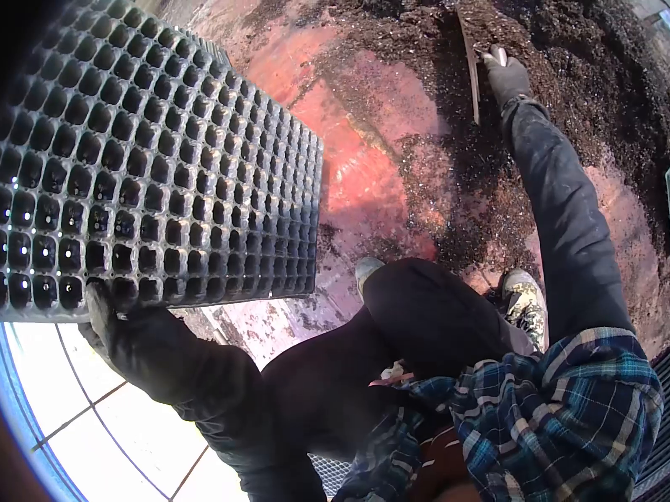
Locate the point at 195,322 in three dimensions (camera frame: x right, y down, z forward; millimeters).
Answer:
(-663, 325, 1045)

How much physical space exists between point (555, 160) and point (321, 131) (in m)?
0.513

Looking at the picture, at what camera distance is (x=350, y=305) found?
65.0 cm

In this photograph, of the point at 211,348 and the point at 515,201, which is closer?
the point at 211,348

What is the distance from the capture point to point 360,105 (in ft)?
1.668

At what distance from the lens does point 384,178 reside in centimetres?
53.2

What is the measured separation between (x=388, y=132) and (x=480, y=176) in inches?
8.40

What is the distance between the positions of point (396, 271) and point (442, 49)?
0.452m

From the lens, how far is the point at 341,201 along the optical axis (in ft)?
1.934

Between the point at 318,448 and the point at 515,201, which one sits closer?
the point at 318,448

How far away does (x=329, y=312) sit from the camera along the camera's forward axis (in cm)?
68.7

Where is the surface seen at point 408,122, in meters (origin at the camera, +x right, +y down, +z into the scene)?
(0.145, -0.272, 0.476)

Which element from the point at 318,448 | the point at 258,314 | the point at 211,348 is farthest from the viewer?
the point at 258,314

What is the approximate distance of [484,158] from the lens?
405 millimetres

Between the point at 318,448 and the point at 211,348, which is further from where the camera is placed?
the point at 318,448

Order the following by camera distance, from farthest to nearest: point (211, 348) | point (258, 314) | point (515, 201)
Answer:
point (258, 314) > point (515, 201) > point (211, 348)

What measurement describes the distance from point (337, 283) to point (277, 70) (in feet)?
2.027

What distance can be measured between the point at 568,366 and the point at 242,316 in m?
0.908

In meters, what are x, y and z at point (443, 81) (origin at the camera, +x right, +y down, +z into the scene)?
(0.205, -0.347, 0.403)

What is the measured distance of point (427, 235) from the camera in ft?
1.722

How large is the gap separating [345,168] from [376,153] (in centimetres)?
7.7

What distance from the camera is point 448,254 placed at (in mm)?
507

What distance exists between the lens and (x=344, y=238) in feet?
2.008
